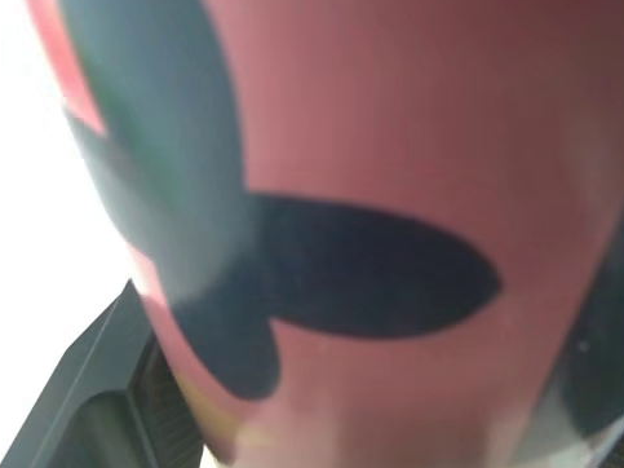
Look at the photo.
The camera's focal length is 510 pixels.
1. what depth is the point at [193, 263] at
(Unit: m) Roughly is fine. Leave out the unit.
0.07
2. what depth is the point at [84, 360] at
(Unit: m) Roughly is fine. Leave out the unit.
0.07
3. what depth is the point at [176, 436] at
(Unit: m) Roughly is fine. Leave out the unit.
0.07
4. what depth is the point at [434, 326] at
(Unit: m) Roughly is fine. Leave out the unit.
0.06
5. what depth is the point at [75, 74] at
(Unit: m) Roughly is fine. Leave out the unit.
0.06
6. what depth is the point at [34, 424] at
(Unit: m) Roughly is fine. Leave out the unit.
0.06
